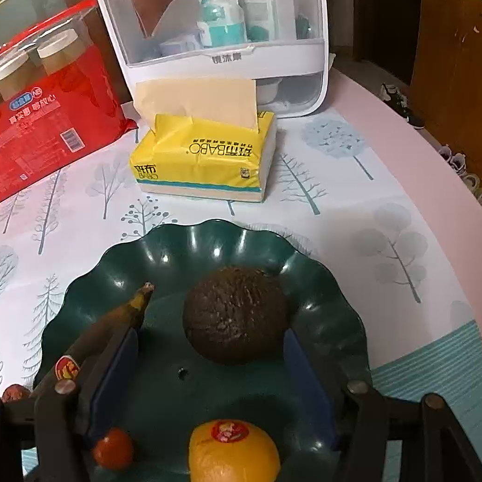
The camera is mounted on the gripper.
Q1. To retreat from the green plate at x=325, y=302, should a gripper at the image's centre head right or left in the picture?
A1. left

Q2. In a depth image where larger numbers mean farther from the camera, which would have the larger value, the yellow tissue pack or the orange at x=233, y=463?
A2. the yellow tissue pack

